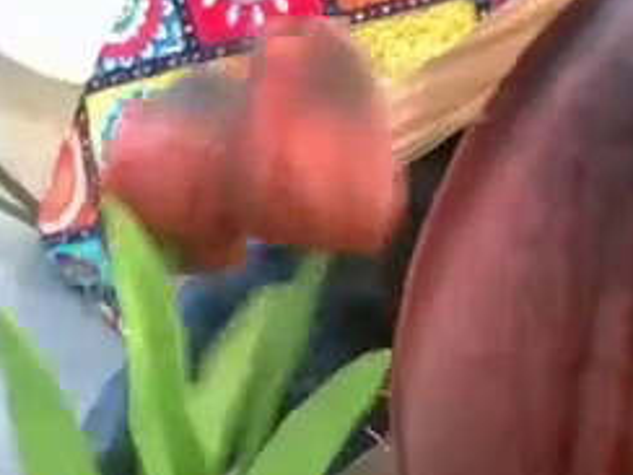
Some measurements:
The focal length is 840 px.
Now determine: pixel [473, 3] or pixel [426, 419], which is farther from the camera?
Pixel [473, 3]
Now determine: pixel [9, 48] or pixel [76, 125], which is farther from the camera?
Pixel [9, 48]
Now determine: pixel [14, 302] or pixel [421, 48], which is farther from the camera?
Pixel [14, 302]
